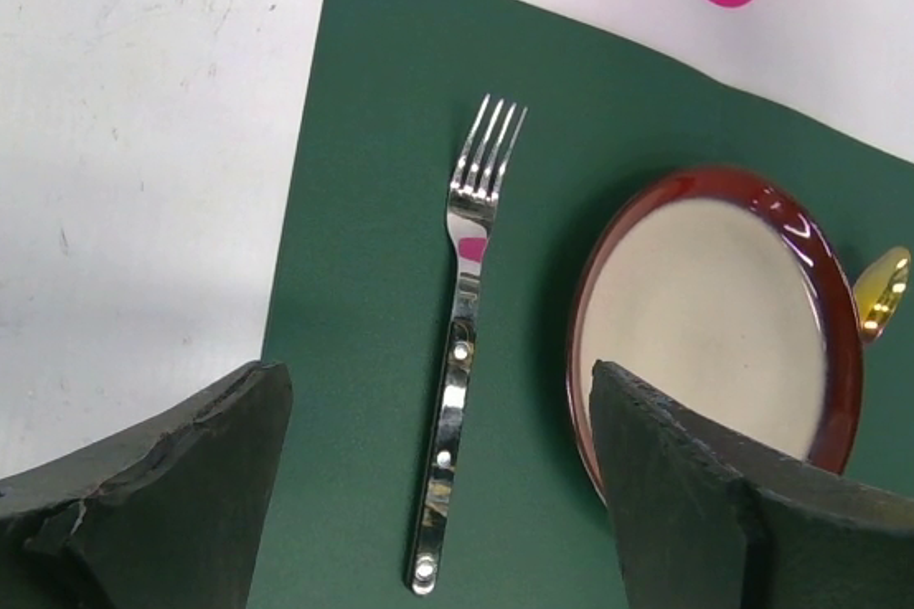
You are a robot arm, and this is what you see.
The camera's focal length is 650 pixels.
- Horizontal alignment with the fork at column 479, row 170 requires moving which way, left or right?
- My answer: right.
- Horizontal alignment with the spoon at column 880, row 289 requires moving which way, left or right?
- My answer: right.
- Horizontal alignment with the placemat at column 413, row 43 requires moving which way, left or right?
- My answer: left.
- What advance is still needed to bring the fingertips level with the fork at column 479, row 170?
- Looks like 15.1 centimeters.
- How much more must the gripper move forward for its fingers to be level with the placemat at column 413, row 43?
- Approximately 18.9 centimeters.
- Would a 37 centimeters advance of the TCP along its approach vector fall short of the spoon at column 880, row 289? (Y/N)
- N
